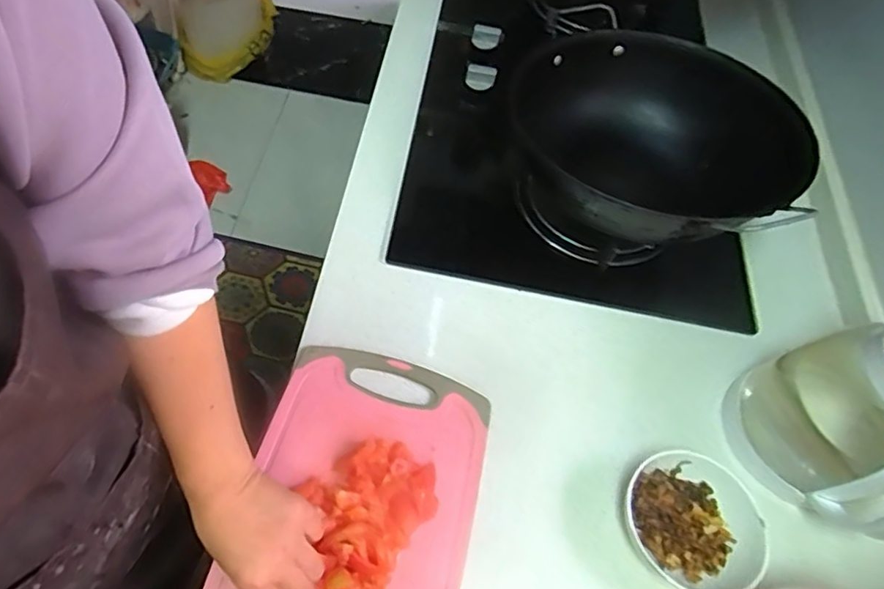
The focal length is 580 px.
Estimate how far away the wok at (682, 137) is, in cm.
62.1
